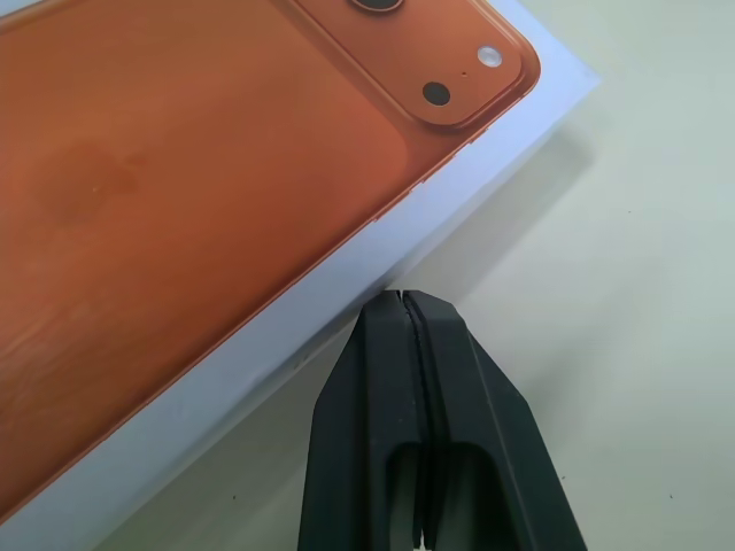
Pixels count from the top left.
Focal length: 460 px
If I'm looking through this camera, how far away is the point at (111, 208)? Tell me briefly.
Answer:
That's 3.4 in.
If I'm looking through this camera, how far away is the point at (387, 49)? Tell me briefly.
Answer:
That's 4.3 in.
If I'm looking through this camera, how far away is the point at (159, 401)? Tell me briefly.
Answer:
That's 2.8 in.
